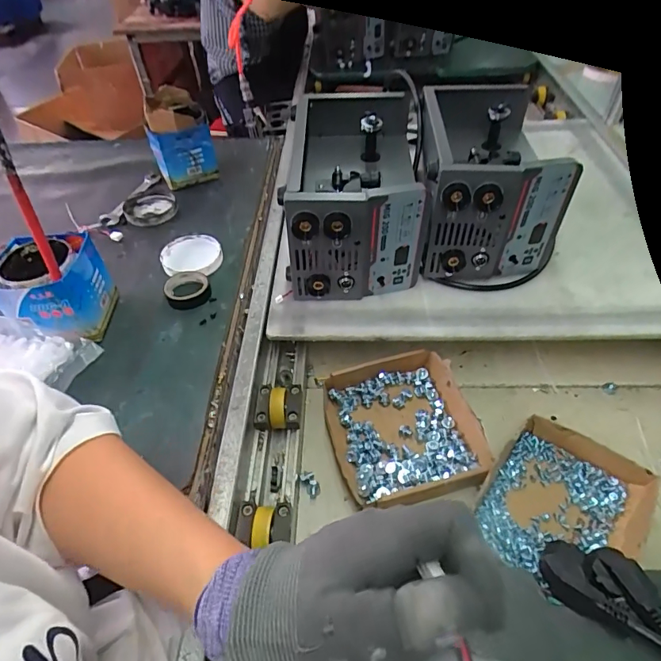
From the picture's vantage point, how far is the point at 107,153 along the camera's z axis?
2.827ft

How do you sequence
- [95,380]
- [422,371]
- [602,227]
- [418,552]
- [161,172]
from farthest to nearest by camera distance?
[161,172], [602,227], [422,371], [95,380], [418,552]

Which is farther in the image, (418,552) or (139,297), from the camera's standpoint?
(139,297)

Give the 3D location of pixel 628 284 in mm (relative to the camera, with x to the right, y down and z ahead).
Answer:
(399, -61, 600)

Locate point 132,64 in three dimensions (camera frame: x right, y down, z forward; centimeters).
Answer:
(-59.2, -79.6, 134.3)

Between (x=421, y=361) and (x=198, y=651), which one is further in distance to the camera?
(x=421, y=361)

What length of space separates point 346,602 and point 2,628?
167mm

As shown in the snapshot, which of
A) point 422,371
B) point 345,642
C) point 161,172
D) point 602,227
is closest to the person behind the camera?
point 345,642

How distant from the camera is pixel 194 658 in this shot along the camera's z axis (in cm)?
34.6

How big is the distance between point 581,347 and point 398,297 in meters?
0.26

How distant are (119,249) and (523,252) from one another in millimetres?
579

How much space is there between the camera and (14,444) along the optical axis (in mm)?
288

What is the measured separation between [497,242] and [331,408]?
29.9 cm

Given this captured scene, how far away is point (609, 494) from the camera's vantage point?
19.01 inches

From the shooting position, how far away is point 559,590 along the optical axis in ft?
1.16

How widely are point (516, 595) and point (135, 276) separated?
57.6 cm

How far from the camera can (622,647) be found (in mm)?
332

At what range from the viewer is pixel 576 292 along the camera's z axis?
596mm

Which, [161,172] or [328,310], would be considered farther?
[161,172]

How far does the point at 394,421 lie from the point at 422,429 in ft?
0.12

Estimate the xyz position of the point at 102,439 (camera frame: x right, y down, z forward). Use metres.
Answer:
(-0.166, 0.079, 0.326)

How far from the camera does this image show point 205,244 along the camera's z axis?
677 millimetres

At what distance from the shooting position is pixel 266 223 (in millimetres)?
737
